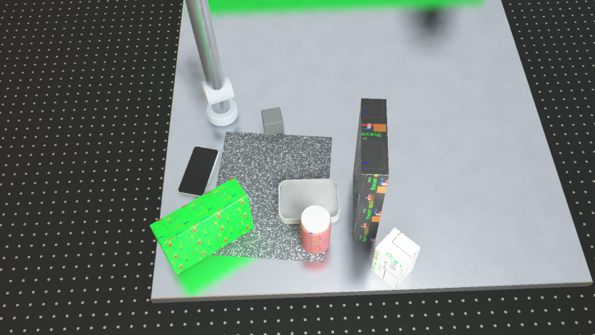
depth to the jar at 315,229:
4 ft
range to pixel 516,327:
7 ft
depth to the box at 394,258:
4 ft
lens-to-cube at 272,121 distance:
5 ft
the phone at 198,171 z-depth:
5 ft
